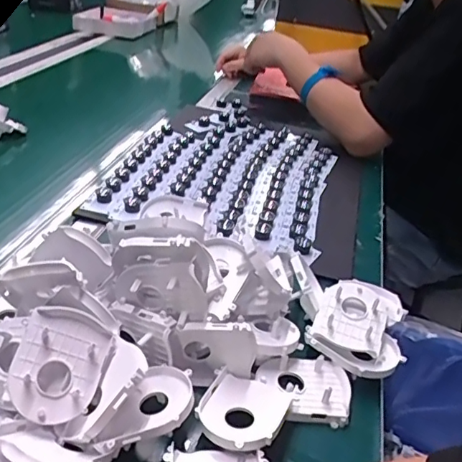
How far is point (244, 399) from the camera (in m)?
0.414
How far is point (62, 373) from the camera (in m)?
0.390
